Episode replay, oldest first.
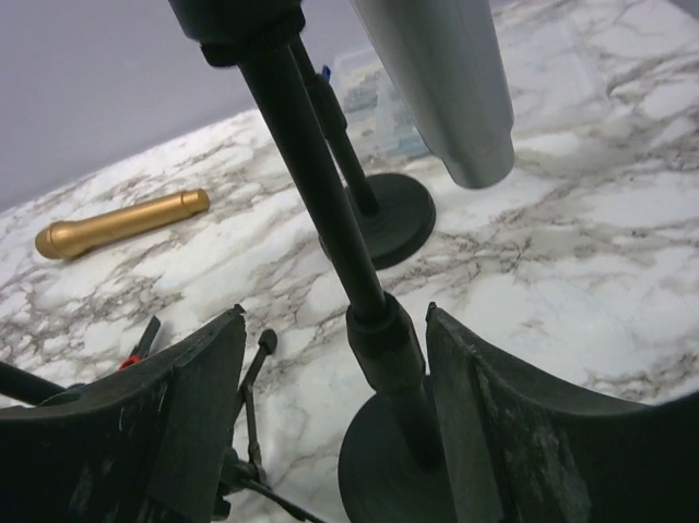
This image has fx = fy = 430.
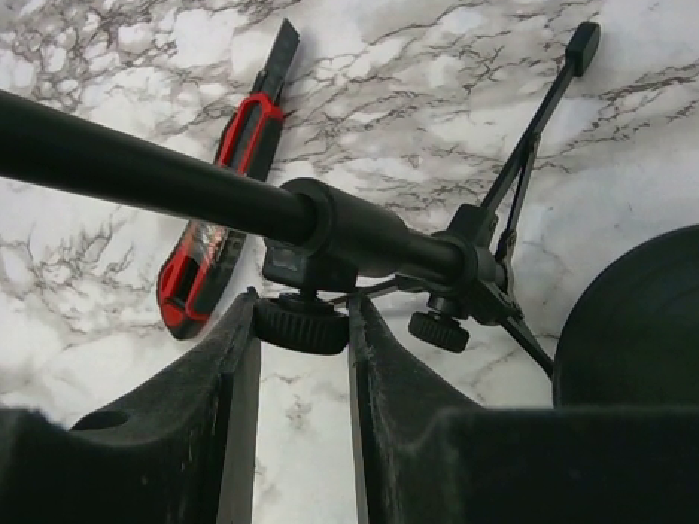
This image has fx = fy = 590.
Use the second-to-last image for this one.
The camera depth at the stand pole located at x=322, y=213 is 12.0 centimeters.
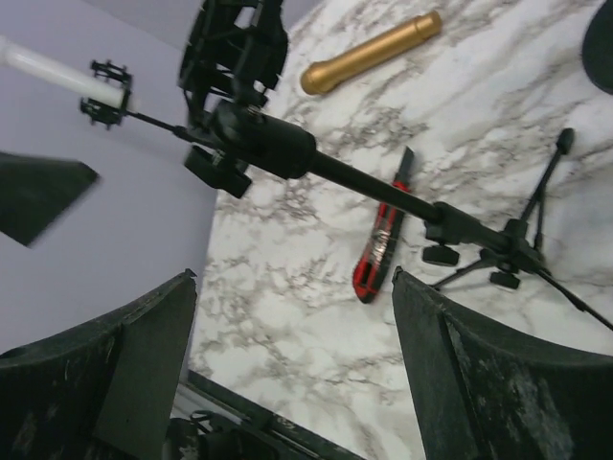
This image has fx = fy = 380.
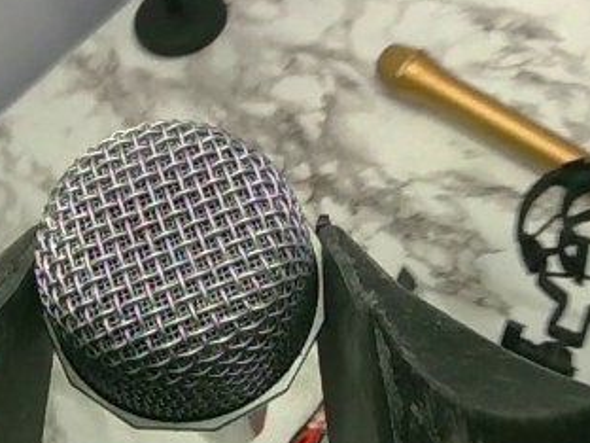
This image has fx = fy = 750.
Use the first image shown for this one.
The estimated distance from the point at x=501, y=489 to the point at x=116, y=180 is 71.7 centimeters.
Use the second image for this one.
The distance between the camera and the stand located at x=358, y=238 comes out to 12.7 centimeters.
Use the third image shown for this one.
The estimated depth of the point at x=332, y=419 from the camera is 45.4 centimeters.
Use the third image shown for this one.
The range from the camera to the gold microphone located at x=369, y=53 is 51.2 centimeters.
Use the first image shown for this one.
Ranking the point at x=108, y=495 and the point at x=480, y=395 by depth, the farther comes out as the point at x=480, y=395.
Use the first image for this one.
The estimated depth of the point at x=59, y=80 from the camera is 59.4 centimeters.
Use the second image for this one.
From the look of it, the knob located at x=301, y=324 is 12.6 centimeters from the camera.
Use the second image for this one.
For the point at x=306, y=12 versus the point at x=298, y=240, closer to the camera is the point at x=298, y=240.
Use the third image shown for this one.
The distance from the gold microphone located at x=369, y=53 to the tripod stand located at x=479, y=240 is 36.9 centimeters.
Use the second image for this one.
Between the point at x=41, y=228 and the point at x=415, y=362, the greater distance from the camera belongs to the point at x=41, y=228.
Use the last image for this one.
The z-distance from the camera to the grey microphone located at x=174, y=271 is 11.5 centimeters.
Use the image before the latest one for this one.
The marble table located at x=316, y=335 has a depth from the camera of 50.9 centimeters.
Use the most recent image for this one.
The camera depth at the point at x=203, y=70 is 77.1 centimeters.
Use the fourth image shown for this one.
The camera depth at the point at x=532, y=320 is 58.5 centimeters.
